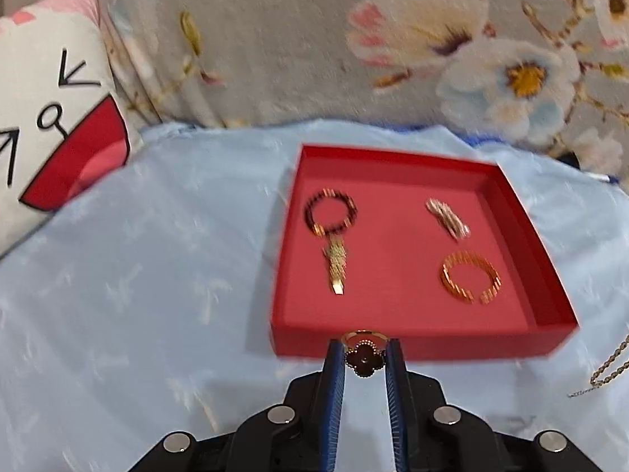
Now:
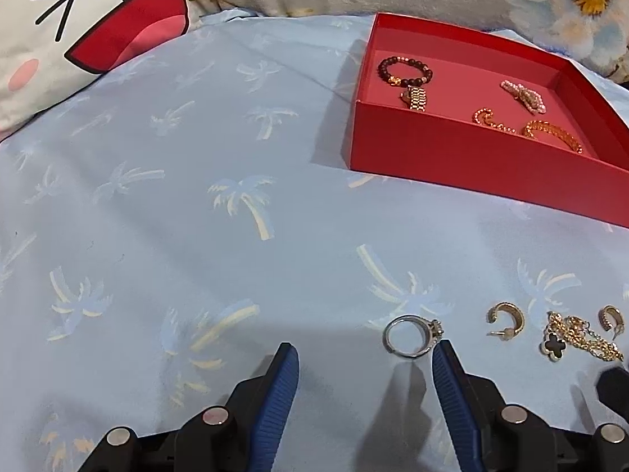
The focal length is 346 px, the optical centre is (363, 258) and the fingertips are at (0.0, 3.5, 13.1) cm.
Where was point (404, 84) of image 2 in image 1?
[327, 234]
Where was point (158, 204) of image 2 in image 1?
[131, 397]
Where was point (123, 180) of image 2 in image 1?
[97, 368]
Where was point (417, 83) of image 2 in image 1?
[341, 229]
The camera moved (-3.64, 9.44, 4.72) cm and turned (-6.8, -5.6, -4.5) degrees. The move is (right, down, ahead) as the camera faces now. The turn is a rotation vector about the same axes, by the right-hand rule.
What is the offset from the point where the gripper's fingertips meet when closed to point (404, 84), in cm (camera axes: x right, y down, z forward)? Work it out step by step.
Same point in image 1: (327, 234)
Lens distortion: too large to triangulate
Depth ≈ 29.1 cm
Right of the camera ≈ 3.8 cm
Down from the camera ≈ -16.2 cm
From the fingertips = (right, down, depth) − fingertips = (3.8, -16.2, 29.1) − (0.0, 3.5, 13.1) = (3.8, -19.7, 16.0) cm
Would closing now pinch that exact spot? no
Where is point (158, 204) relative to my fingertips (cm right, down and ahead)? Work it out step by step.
Same point in image 1: (131, 397)
Lens distortion: too large to triangulate
Depth ≈ 17.3 cm
Right of the camera ≈ -11.9 cm
Down from the camera ≈ -3.1 cm
From the fingertips = (right, down, depth) − fingertips = (-11.9, -3.1, 17.3) − (0.0, 3.5, 13.1) = (-11.9, -6.6, 4.2) cm
Would closing now pinch that exact spot? no
